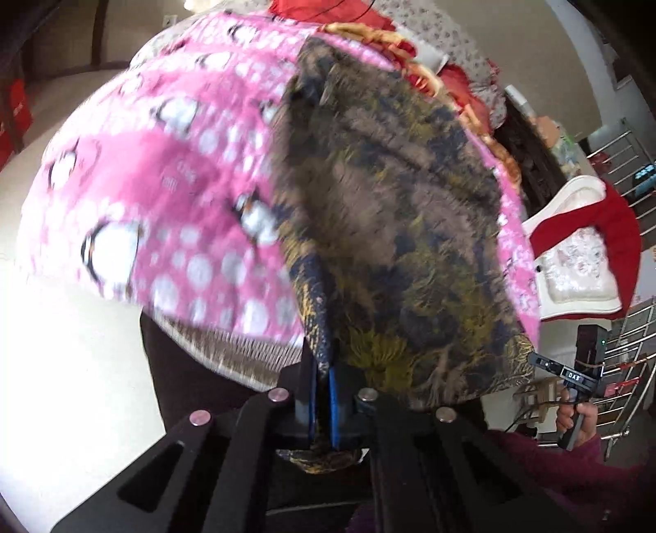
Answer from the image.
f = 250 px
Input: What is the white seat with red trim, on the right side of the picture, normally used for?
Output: Sitting on
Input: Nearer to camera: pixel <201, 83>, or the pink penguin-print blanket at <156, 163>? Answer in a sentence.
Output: Of the pink penguin-print blanket at <156, 163> and pixel <201, 83>, the one nearer the lens is the pink penguin-print blanket at <156, 163>.
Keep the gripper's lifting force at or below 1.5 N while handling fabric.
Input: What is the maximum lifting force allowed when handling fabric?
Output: 1.5 N
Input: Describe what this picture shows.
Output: A black gripper holds a dark patterned cloth over a bed with a pink penguin-print blanket, while a hand on the right holds another black device.
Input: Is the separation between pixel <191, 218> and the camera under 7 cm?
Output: nope
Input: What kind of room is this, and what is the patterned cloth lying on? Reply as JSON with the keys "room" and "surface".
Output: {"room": "bedroom", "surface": "bed"}
